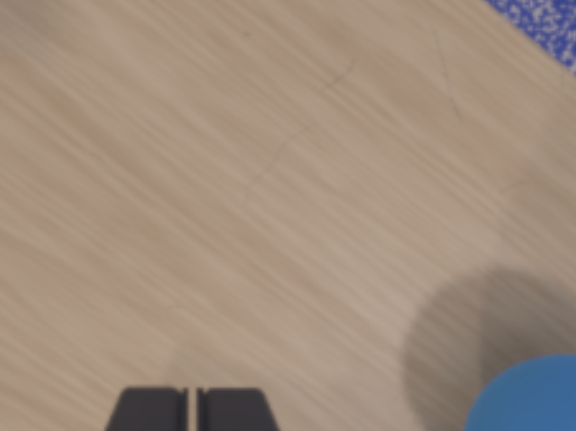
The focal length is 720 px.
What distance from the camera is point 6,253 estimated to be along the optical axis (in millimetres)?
230

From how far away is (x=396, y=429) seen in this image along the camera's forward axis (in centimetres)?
26.1

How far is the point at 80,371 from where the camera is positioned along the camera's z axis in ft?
0.795

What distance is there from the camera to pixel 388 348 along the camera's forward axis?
0.834ft

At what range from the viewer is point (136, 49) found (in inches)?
8.72

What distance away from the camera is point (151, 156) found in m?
0.229

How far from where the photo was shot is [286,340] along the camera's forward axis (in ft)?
0.817
